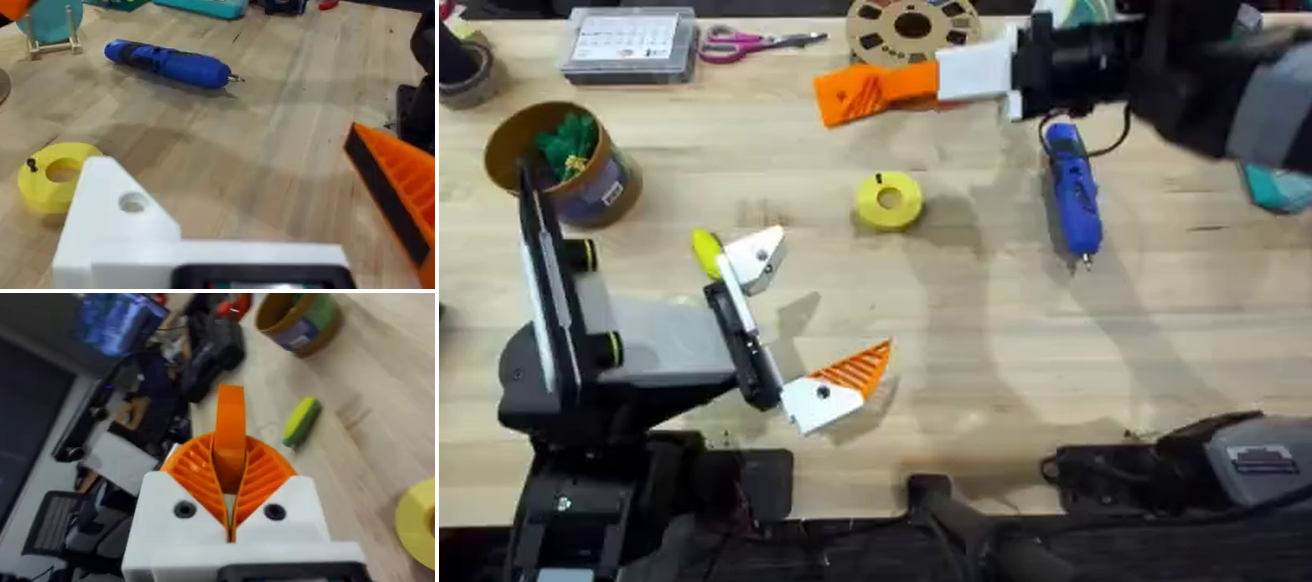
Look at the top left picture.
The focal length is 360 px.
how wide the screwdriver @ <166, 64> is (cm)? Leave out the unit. 4.5
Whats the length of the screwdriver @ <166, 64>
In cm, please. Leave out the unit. 21.3
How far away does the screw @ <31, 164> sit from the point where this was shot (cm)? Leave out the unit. 36.4
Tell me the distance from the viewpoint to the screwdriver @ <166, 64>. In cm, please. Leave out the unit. 53.1
